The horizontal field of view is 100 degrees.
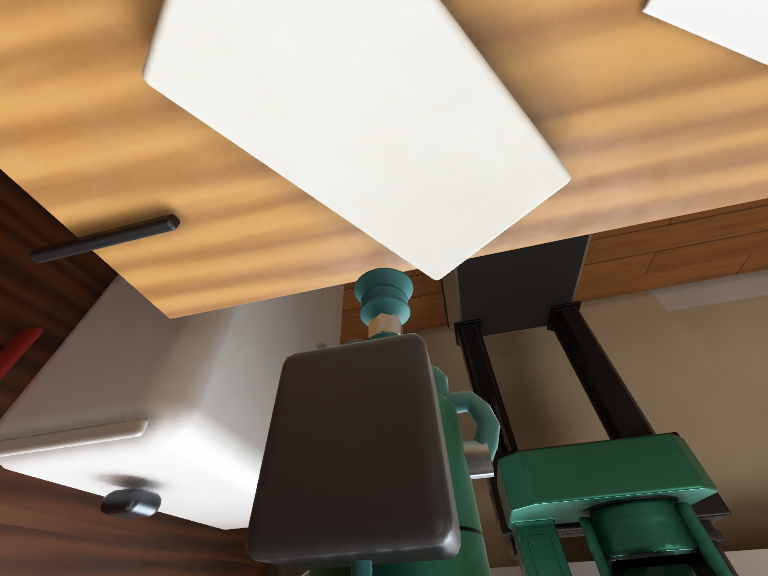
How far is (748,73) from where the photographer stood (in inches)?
8.84

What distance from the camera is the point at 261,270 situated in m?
0.34

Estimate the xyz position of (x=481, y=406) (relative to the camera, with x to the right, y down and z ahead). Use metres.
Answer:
(0.027, 0.033, 0.090)

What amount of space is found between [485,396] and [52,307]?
104.3 cm

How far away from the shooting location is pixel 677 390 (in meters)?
1.17

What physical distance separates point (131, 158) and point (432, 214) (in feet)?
0.79

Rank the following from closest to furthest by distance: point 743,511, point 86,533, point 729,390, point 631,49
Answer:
point 631,49
point 86,533
point 743,511
point 729,390

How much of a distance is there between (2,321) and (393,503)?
2.472 feet

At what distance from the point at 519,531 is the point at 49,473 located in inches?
31.85

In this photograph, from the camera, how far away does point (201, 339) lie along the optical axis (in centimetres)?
46.3

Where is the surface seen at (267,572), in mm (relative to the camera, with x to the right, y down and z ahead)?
(-364, 889, 999)

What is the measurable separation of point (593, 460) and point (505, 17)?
69.4 cm

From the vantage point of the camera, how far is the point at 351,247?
318 mm

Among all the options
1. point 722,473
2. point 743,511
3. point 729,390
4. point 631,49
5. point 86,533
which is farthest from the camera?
point 729,390

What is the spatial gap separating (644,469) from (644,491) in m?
0.04

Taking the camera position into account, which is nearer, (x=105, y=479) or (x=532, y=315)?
(x=105, y=479)

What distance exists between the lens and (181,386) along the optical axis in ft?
1.35

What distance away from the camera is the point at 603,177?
27.6cm

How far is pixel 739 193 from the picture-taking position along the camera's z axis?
0.29 m

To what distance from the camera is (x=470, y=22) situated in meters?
0.20

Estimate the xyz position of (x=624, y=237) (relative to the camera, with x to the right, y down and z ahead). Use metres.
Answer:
(0.947, -0.199, 1.259)

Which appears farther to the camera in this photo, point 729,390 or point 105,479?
point 729,390

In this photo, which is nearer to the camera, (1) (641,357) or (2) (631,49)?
(2) (631,49)
